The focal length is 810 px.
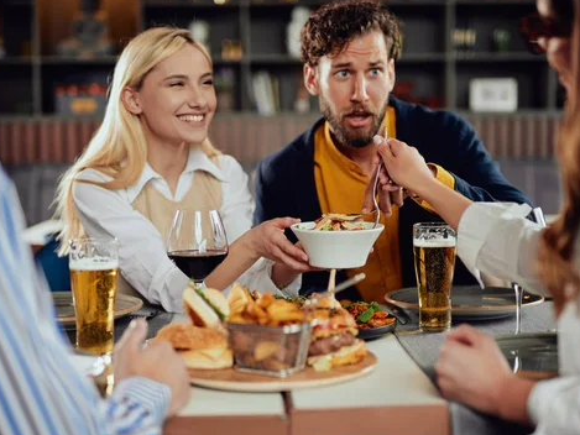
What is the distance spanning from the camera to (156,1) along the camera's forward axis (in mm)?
5687

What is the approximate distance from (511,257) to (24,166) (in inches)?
193

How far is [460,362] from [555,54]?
16.7 inches

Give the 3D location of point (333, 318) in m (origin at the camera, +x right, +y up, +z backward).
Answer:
(0.07, -0.16, -1.28)

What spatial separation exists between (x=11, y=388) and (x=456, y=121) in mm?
1898

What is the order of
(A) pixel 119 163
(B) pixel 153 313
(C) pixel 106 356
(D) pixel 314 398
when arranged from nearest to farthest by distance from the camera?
(D) pixel 314 398, (C) pixel 106 356, (B) pixel 153 313, (A) pixel 119 163

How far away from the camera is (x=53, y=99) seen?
20.1 feet

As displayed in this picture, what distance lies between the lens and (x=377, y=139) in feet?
5.67

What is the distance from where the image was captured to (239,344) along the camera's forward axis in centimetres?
119

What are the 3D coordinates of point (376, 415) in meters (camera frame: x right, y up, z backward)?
(0.11, -0.26, -1.05)

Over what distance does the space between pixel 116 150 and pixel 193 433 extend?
1356 mm

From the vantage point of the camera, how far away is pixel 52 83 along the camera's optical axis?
20.1 feet

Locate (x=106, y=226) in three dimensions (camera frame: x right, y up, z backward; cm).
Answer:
(-46, -2, -205)

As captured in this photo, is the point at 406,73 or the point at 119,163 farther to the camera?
the point at 406,73

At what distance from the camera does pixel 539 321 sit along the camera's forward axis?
1.58 m

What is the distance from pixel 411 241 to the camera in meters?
2.32

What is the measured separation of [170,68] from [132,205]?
40 cm

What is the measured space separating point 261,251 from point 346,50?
883mm

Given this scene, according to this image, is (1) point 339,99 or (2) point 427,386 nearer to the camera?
(2) point 427,386

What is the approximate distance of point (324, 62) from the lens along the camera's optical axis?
248 cm

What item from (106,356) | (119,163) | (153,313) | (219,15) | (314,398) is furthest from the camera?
(219,15)

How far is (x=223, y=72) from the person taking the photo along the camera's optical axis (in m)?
5.91

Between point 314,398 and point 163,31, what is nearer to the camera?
point 314,398
